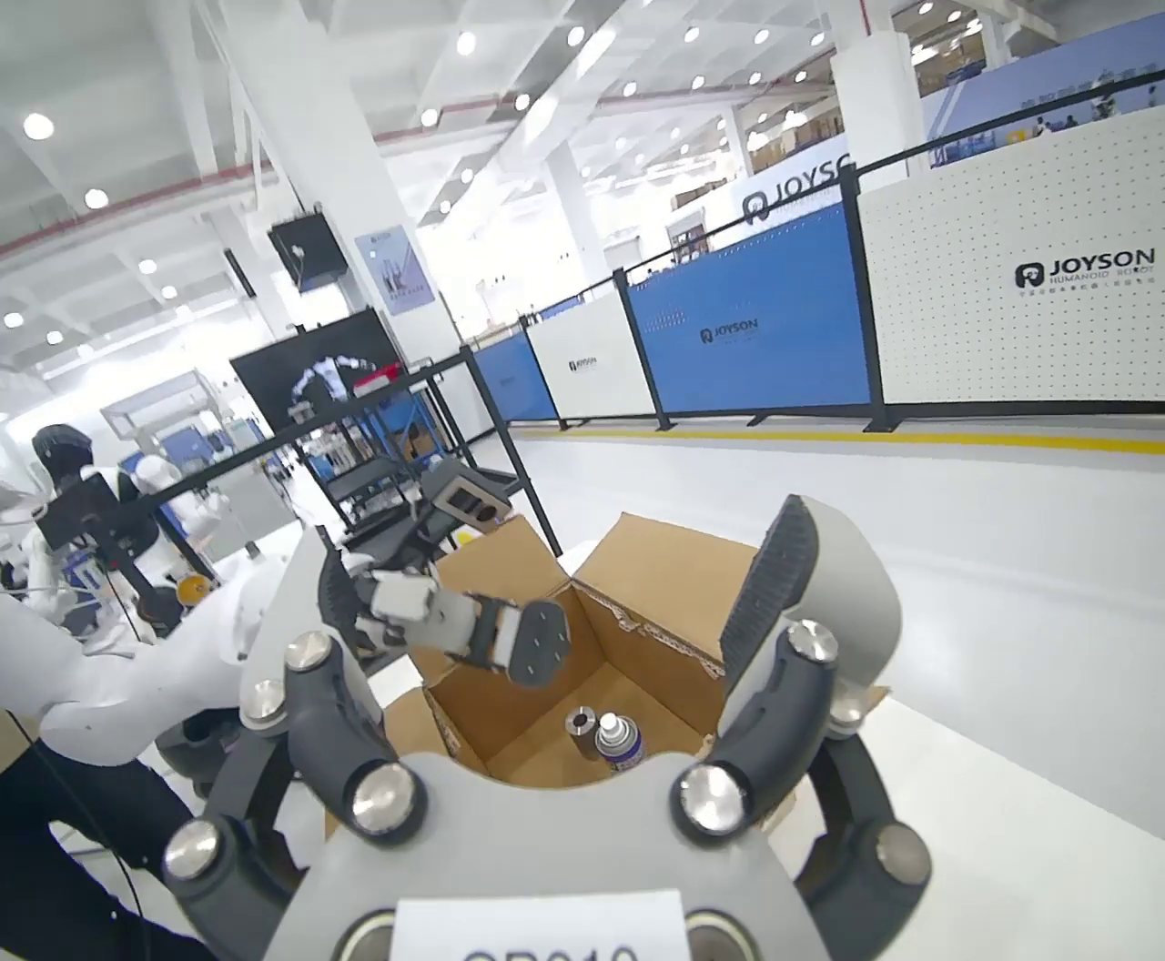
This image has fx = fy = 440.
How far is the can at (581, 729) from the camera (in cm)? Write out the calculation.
True span ≈ 5.5 cm
Endpoints: (579, 707), (585, 757)
Apparent span = √((585 - 579)² + (757 - 707)²) = 50 px
Distance from the camera = focal length × true span / apparent span = 440 × 5.5 / 50 = 48.4 cm
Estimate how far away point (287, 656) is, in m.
0.076
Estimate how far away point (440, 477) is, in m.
0.326
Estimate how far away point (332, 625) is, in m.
0.084
